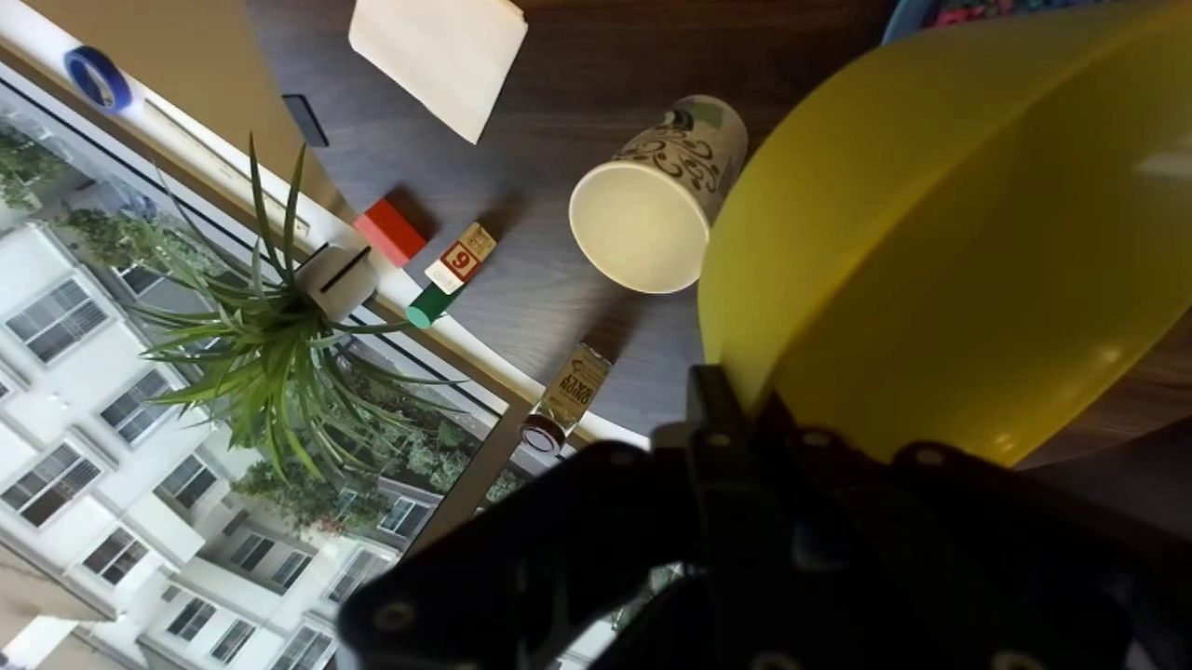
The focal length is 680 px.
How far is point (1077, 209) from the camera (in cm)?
20.3
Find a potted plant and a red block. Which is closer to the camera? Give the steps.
Potted plant: pixel (275, 359), depth: about 93.5 cm
Red block: pixel (383, 224), depth: about 64.6 cm
Depths: 64.6 < 93.5
Closer: red block
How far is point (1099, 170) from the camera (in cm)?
19.3
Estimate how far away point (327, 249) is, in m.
1.056
